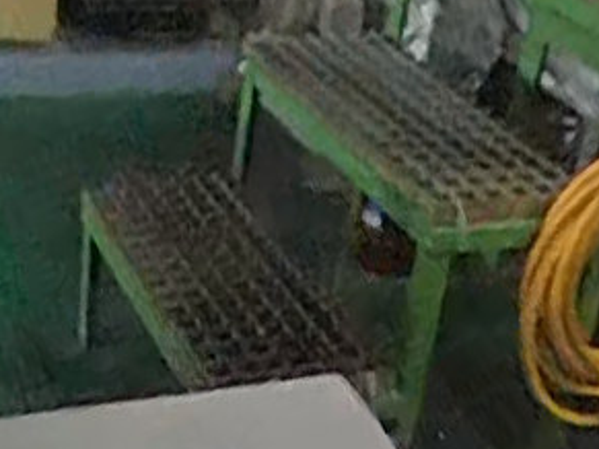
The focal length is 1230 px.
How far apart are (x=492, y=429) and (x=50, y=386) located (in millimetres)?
1006

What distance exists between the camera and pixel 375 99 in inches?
109.53

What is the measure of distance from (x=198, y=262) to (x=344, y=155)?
1.587 feet

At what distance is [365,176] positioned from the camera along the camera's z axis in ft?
9.320

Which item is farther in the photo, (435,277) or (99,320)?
(99,320)

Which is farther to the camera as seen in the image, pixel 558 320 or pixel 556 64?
pixel 556 64

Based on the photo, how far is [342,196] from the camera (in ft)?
9.100

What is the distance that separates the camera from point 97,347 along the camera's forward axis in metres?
2.453

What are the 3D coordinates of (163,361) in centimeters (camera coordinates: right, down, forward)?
(-27.6, 27.8, 250.6)

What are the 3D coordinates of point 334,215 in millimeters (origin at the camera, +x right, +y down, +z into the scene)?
(79, -21, 2807)

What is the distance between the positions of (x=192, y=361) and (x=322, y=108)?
0.608m

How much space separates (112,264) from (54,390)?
1.232 ft

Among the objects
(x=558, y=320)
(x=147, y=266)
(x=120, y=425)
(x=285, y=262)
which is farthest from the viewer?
(x=285, y=262)

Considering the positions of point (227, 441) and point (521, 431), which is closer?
point (227, 441)

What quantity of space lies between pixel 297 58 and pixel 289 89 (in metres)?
0.096

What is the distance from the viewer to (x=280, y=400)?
100.4 centimetres

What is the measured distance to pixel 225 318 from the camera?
2.609 meters

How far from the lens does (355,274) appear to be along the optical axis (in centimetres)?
281.2

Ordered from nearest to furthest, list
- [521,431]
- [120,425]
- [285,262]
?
1. [120,425]
2. [521,431]
3. [285,262]

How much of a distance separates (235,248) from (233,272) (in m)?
0.056

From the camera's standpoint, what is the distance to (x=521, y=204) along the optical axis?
1.745 meters

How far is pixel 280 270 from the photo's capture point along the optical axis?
2.676 meters

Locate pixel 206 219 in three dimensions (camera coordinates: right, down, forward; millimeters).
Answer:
(-186, -10, 2463)
